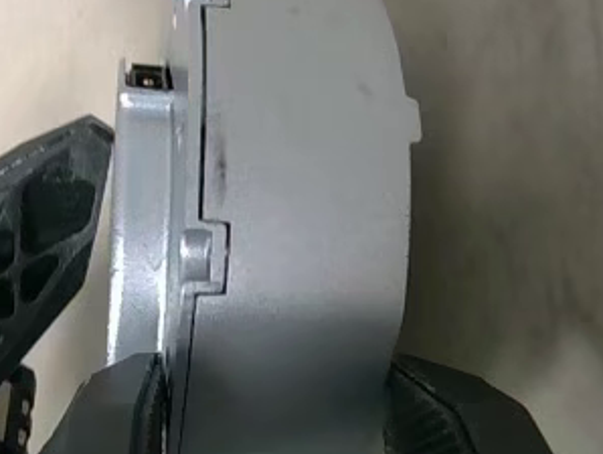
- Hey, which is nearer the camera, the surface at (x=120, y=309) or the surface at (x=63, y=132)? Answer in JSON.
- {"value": "surface at (x=120, y=309)"}
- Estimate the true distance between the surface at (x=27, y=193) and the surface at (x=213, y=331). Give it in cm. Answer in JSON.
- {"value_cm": 6.3}
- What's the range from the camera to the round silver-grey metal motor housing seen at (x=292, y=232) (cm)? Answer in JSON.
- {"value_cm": 8.7}
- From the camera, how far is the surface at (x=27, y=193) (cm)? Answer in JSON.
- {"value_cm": 13.4}
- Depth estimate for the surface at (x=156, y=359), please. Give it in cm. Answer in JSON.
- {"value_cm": 8.9}
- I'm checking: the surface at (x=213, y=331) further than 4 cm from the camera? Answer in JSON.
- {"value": true}
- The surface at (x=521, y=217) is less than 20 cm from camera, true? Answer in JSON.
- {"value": true}
